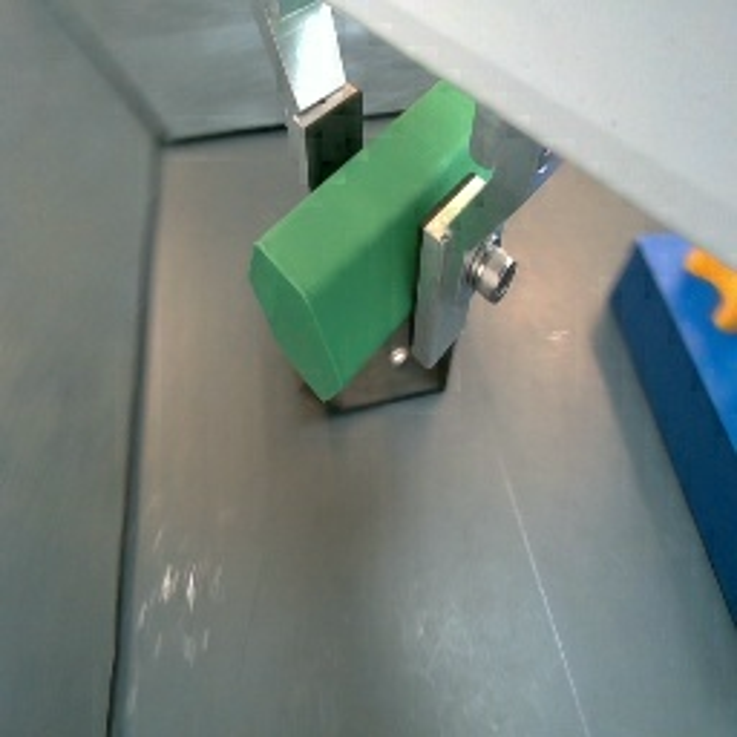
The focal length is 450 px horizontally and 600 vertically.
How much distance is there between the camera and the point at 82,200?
1.180 feet

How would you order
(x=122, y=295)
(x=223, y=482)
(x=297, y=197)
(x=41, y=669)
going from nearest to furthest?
(x=41, y=669), (x=223, y=482), (x=122, y=295), (x=297, y=197)

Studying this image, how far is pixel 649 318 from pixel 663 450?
72 millimetres

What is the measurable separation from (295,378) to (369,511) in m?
0.10

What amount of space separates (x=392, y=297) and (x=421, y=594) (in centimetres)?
18.7

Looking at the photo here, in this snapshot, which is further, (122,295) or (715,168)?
(122,295)

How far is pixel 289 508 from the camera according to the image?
0.961 feet

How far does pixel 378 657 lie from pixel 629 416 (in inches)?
8.70

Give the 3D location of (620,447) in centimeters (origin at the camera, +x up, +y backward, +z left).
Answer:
(-4.2, -31.3, -18.3)

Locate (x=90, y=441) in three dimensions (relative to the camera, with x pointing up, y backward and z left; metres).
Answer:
(-0.035, -0.284, 0.172)

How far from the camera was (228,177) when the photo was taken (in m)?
0.44

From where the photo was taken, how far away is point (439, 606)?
266mm

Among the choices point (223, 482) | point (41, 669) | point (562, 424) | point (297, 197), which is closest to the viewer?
point (41, 669)

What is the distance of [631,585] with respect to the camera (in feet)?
0.89

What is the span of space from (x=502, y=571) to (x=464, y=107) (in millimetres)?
216

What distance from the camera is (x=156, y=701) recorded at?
0.799ft

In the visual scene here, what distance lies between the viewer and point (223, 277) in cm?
38.4

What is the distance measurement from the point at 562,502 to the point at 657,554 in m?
0.06

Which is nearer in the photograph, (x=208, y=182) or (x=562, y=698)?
(x=562, y=698)

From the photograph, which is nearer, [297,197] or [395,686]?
[395,686]

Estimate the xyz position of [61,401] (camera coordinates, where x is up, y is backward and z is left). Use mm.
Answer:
(-16, -281, 188)

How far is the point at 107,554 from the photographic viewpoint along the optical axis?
26.4cm

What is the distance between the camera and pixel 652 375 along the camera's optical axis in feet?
1.06
